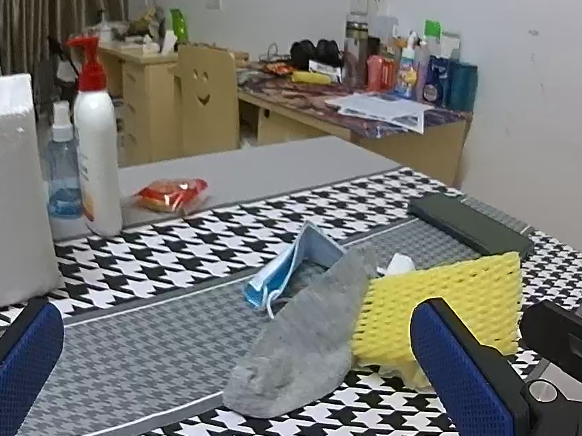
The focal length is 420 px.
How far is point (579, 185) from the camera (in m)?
0.87
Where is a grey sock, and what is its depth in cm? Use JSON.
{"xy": [298, 358], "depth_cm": 27.1}
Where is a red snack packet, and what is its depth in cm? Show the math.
Position in the image: (173, 194)
Edge pixels: (134, 197), (203, 197)
Apparent size = 203 - 134 = 69 px
Real size ≈ 8.0 cm
Distance = focal length * real size / apparent size = 420 * 8.0 / 69 = 48.7 cm
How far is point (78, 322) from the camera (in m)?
0.30
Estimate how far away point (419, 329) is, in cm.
10.3
